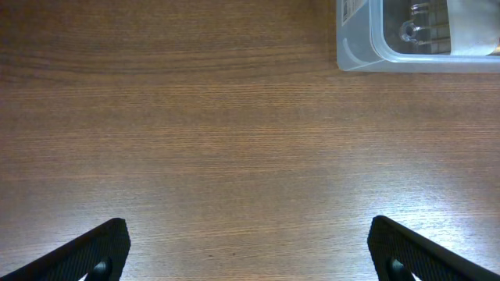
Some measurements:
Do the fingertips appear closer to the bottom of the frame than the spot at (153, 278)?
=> no
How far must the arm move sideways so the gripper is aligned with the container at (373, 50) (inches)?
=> 3.6 inches to the right
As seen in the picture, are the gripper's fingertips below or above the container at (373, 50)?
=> below
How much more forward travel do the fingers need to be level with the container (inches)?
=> 5.0 inches
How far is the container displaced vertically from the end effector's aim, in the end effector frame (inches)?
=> 2.0 inches up
